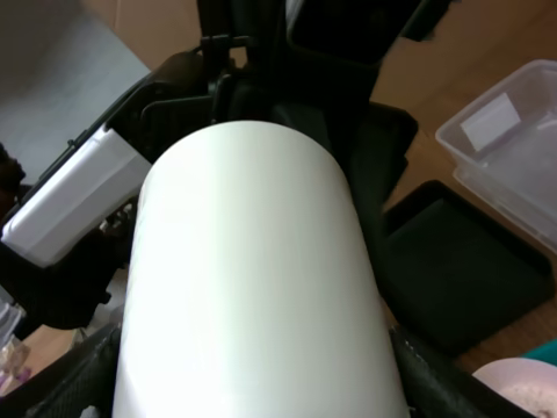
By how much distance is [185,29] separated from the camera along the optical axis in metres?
0.766

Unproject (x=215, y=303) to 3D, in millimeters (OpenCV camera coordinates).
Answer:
(-13, 19, 74)

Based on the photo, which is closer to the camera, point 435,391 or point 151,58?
point 435,391

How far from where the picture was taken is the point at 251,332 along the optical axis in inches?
2.77

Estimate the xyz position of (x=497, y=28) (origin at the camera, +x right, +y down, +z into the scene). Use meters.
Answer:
(0.497, -0.412, 0.883)

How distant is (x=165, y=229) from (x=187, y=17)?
79.3 centimetres

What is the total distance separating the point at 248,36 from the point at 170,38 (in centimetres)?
64.4

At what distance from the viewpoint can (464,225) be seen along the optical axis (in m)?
0.601

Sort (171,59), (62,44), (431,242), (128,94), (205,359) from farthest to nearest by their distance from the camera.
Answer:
(62,44) > (431,242) > (171,59) > (128,94) > (205,359)

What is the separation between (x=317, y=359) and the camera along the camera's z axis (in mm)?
70

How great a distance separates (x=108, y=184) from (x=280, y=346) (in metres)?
0.263

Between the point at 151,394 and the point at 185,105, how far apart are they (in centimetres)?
19.7

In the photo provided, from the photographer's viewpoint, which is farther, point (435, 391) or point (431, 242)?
point (431, 242)

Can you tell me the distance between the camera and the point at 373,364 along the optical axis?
0.076 meters

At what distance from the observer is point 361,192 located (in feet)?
0.467

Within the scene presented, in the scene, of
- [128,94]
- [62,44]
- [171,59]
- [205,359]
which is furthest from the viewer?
[62,44]

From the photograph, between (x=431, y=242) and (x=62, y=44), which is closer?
(x=431, y=242)

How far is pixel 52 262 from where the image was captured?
13.45 inches

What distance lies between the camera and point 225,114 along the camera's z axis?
0.175 meters

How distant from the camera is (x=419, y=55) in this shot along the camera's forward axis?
0.897 metres

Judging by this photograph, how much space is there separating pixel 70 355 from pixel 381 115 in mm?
152

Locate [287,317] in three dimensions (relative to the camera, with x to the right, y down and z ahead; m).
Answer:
(0.002, 0.021, 0.073)

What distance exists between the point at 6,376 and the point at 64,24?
2.600 meters
